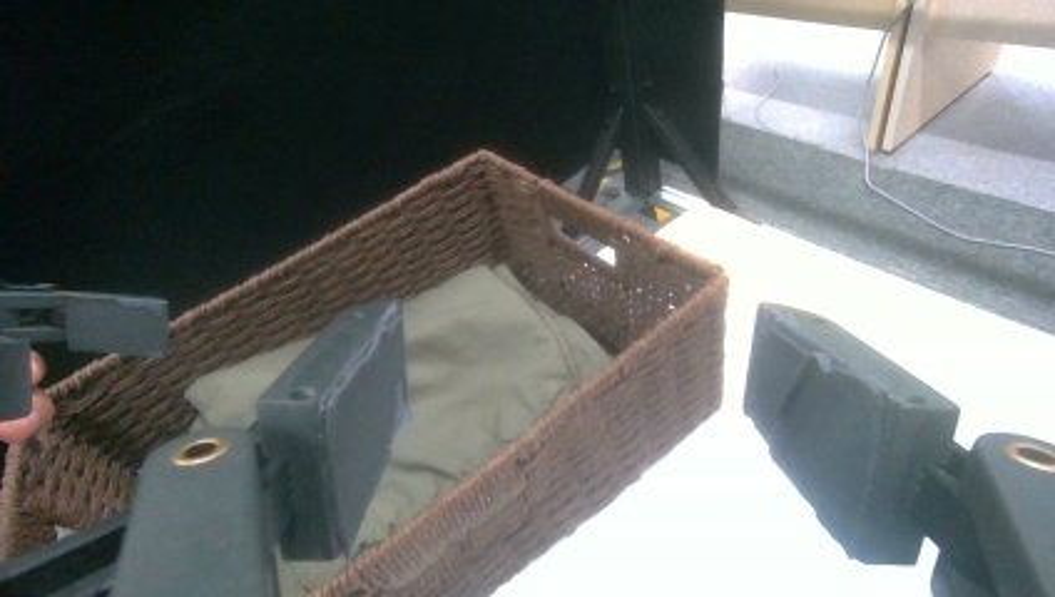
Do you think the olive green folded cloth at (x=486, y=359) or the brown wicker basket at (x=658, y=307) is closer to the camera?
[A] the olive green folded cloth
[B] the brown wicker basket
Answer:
B
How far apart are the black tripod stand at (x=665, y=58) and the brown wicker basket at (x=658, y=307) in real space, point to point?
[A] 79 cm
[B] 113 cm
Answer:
B
